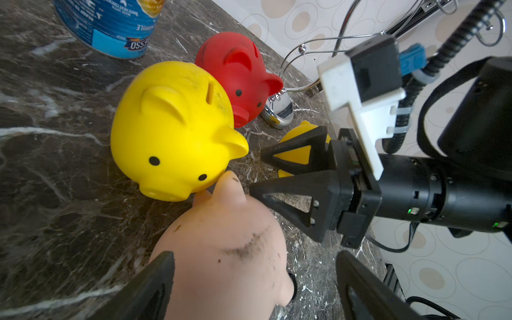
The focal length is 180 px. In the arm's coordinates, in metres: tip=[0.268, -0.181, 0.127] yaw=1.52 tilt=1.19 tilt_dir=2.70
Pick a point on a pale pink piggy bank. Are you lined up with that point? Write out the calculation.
Pale pink piggy bank: pixel (224, 239)
Going straight down, the gripper lands at: (230, 263)
Gap right in the picture ≈ -0.002 m
Gap up in the picture ≈ 0.013 m
Picture right, in the arm's axes = (cos(yaw), sin(yaw)) = (cos(1.52), sin(1.52)) = (0.051, 0.999)
Picture up, in the arm's axes = (-sin(yaw), cos(yaw)) = (-0.999, 0.051)
Move = gap right · picture right + gap up · picture up = -0.002 · (0.051, 0.999) + 0.013 · (-0.999, 0.051) = (-0.013, -0.001) m
New position = tip + move = (0.268, -0.181) + (-0.013, -0.001) = (0.255, -0.182) m
Length of the move = √((-0.013)² + (-0.001)²) = 0.013 m
Lined up (within 0.02 m)? 0.013 < 0.02, so yes
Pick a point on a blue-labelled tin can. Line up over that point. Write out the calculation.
Blue-labelled tin can: pixel (114, 24)
Going straight down, the gripper lands at: (230, 263)
Gap right in the picture ≈ -0.117 m
Gap up in the picture ≈ 0.190 m
Picture right, in the arm's axes = (cos(yaw), sin(yaw)) = (cos(1.52), sin(1.52)) = (0.051, 0.999)
Picture up, in the arm's axes = (-sin(yaw), cos(yaw)) = (-0.999, 0.051)
Move = gap right · picture right + gap up · picture up = -0.117 · (0.051, 0.999) + 0.190 · (-0.999, 0.051) = (-0.196, -0.107) m
New position = tip + move = (0.268, -0.181) + (-0.196, -0.107) = (0.072, -0.288) m
Length of the move = √((-0.196)² + (-0.107)²) = 0.223 m
Lined up already (within 0.02 m)? 0.223 ≥ 0.02, so no
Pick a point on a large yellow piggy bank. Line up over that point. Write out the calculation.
Large yellow piggy bank: pixel (176, 141)
Going straight down, the gripper lands at: (230, 263)
Gap right in the picture ≈ -0.045 m
Gap up in the picture ≈ 0.067 m
Picture right, in the arm's axes = (cos(yaw), sin(yaw)) = (cos(1.52), sin(1.52)) = (0.051, 0.999)
Picture up, in the arm's axes = (-sin(yaw), cos(yaw)) = (-0.999, 0.051)
Move = gap right · picture right + gap up · picture up = -0.045 · (0.051, 0.999) + 0.067 · (-0.999, 0.051) = (-0.069, -0.042) m
New position = tip + move = (0.268, -0.181) + (-0.069, -0.042) = (0.199, -0.223) m
Length of the move = √((-0.069)² + (-0.042)²) = 0.081 m
Lined up already (within 0.02 m)? 0.081 ≥ 0.02, so no
